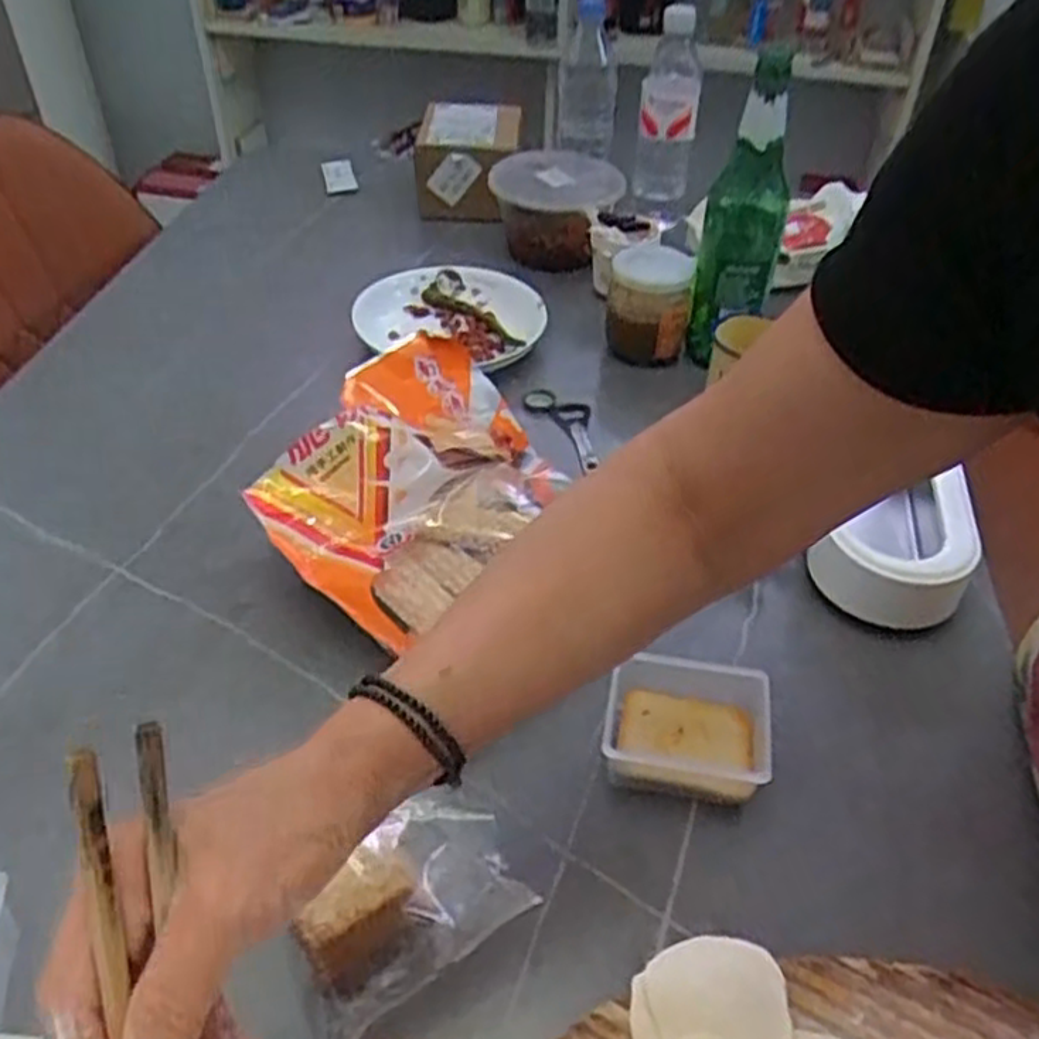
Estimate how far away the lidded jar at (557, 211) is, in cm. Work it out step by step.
Opposite edges: (488, 186), (626, 186)
Actual size ≈ 15.4 cm
Apparent size = 626 − 488 = 138 px
Focal length ≈ 890 px
Distance = focal length × actual size ÷ apparent size = 890 × 15.4 ÷ 138 = 99.3 cm
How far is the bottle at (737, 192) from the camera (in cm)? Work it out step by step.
Opposite edges: (763, 49), (707, 366)
Actual size ≈ 27.6 cm
Apparent size = √((763 − 707)² + (366 − 49)²) = 322 px
Distance = focal length × actual size ÷ apparent size = 890 × 27.6 ÷ 322 = 76.3 cm
